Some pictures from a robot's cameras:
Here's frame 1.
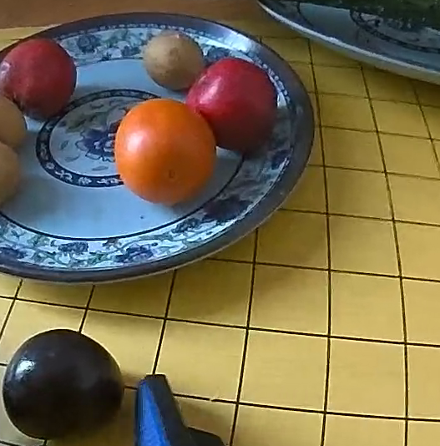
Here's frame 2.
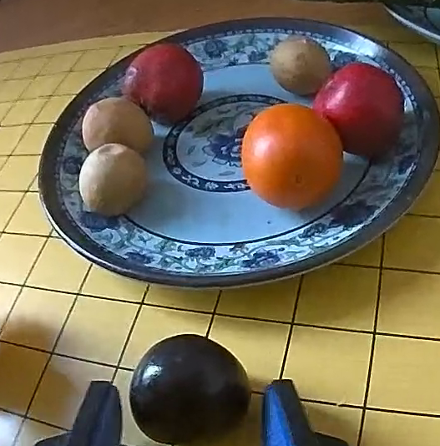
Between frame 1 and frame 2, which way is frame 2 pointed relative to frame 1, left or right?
Left.
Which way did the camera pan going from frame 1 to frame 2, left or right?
Left.
